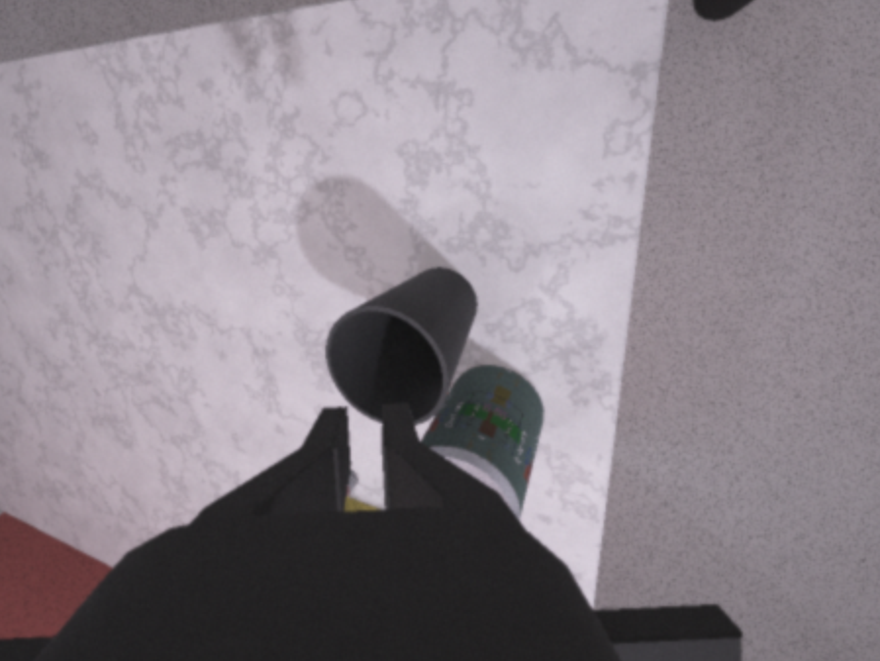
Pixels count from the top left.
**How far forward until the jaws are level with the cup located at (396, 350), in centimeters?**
Approximately 18.8 centimeters.

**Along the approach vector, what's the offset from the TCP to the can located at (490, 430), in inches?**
Approximately 5.3 inches.

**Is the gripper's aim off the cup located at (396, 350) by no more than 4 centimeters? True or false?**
True.

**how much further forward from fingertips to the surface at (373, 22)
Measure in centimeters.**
Approximately 18.5 centimeters.

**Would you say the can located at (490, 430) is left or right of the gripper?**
Right.

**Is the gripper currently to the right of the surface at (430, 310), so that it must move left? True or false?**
False.

